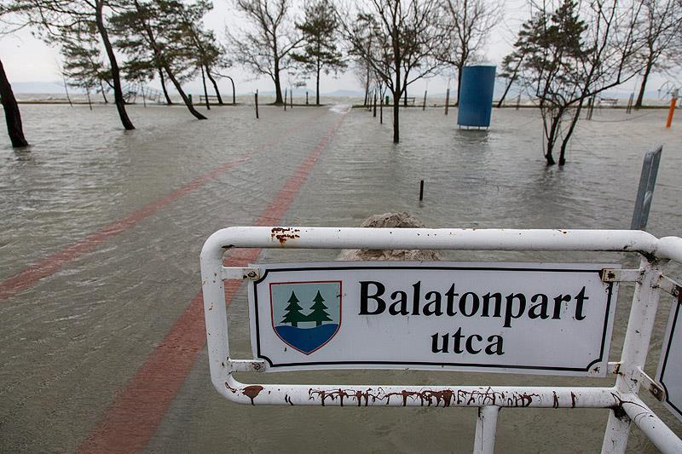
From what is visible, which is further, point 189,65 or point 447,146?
point 189,65

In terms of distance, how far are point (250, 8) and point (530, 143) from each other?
2719cm

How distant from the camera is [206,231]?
4.45 meters

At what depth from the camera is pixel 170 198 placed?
5.77 m

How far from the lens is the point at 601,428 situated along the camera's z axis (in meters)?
1.91

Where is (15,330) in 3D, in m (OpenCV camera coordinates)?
(-2.01, 0.64, 2.61)

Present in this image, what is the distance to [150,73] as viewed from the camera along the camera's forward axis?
30.6 meters

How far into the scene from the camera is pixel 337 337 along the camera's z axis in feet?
4.16

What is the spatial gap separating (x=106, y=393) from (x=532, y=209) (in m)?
4.98

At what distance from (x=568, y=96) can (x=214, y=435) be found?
8.24m

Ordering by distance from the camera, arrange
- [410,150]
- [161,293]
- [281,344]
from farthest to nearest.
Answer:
[410,150]
[161,293]
[281,344]

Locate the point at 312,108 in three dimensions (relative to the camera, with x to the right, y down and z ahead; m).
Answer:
(-1.86, -7.70, 27.47)

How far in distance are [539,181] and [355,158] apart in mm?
3655

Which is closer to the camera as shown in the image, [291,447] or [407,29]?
[291,447]

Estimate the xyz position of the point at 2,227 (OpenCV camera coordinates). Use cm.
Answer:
(-366, 0, 456)

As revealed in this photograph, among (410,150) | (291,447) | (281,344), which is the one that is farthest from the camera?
(410,150)

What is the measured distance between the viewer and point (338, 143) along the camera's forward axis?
11281 millimetres

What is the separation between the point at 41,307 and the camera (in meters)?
2.89

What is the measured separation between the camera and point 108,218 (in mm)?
4863

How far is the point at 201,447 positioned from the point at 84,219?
3956mm

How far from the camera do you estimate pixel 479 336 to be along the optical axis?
1.25 m

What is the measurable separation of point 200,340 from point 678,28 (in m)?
8.34

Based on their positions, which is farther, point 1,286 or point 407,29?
point 407,29
